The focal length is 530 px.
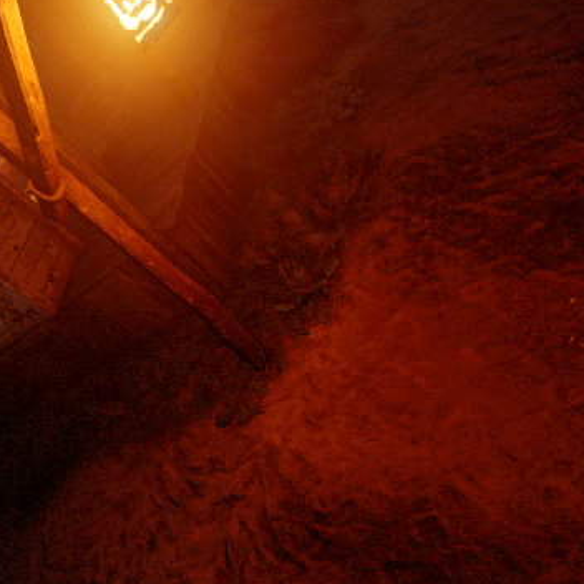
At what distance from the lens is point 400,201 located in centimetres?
487

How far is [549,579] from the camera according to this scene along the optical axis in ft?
7.59

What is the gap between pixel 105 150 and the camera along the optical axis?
8.27 meters

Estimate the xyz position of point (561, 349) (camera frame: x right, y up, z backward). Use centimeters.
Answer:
(139, -34, -308)

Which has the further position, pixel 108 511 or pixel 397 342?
pixel 108 511

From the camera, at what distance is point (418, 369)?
353 centimetres

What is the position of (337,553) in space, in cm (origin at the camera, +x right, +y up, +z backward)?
(27, -152, -296)

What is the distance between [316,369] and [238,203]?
3.12 meters

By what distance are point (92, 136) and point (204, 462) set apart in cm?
593

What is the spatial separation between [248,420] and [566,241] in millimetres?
2389

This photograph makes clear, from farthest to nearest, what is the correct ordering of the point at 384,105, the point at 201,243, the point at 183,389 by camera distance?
the point at 384,105 → the point at 201,243 → the point at 183,389

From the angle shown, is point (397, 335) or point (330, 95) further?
point (330, 95)

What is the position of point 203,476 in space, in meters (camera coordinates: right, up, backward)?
(-0.71, -1.49, -4.05)

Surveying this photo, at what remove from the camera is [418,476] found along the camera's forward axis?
3.02 meters

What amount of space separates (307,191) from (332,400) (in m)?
2.48

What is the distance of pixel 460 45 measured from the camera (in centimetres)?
595

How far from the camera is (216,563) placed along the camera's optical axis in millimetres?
3399

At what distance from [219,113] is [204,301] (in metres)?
4.22

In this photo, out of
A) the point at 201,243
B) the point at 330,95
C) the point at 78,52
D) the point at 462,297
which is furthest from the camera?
the point at 78,52

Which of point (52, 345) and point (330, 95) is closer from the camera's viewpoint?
point (52, 345)

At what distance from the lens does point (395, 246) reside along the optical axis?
4506 mm

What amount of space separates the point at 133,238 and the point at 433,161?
2.62m

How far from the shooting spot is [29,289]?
5.67m
